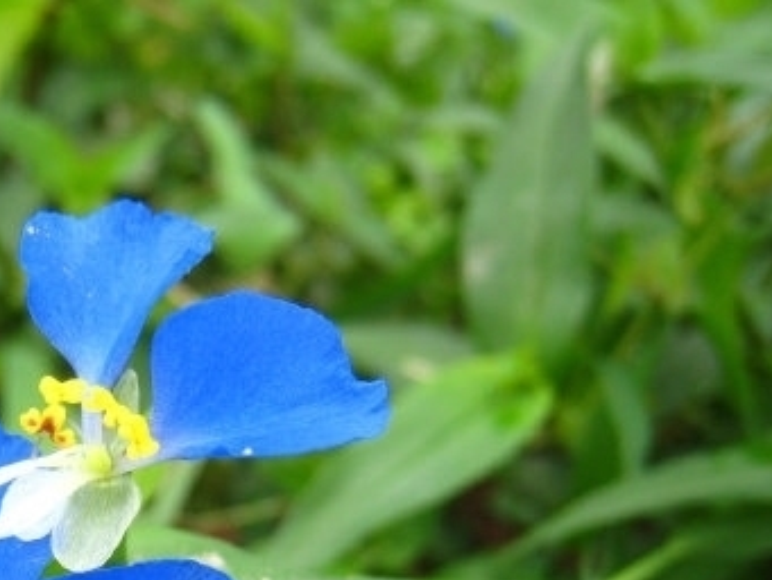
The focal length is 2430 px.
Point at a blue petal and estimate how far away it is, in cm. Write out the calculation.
Position in the image: (256, 381)
Edges: (152, 370), (386, 397)
Size in pixels = √((386 − 152)² + (397 − 370)²) = 236 px
True size ≈ 1.2 cm
Distance = focal length × true size / size in pixels = 2430 × 1.2 / 236 = 12.4 cm
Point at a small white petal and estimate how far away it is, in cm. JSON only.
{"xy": [96, 522], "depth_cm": 12.7}
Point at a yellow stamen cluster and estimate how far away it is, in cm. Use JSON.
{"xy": [89, 404], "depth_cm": 12.7}
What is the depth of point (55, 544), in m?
0.13
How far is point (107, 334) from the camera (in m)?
0.13
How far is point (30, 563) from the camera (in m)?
0.13
